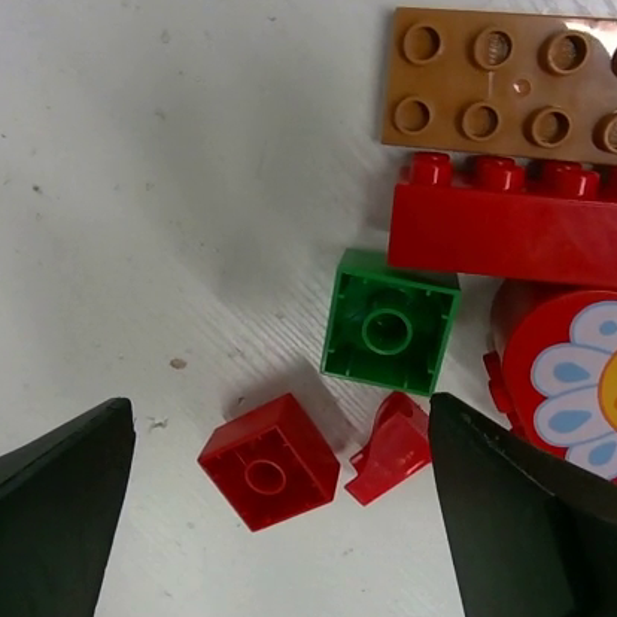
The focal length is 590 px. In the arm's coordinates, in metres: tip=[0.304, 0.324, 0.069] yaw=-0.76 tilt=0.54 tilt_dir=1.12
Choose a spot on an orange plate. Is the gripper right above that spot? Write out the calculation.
Orange plate: pixel (529, 78)
Where the gripper would land: (307, 348)
Gap right in the picture ~ 0.056 m
Gap up in the picture ~ 0.076 m
Picture right, in the arm's axes = (cos(yaw), sin(yaw)) = (cos(-0.76), sin(-0.76)) = (0.725, -0.689)
Picture up, in the arm's axes = (-sin(yaw), cos(yaw)) = (0.689, 0.725)
Move = gap right * picture right + gap up * picture up = 0.056 * (0.725, -0.689) + 0.076 * (0.689, 0.725) = (0.093, 0.017) m
Target = tip + move = (0.304, 0.324) + (0.093, 0.017) = (0.397, 0.341) m
Distance to move = sqrt(0.093**2 + 0.017**2) = 0.095 m
Lined up (within 0.02 m)? 0.095 >= 0.02, so no
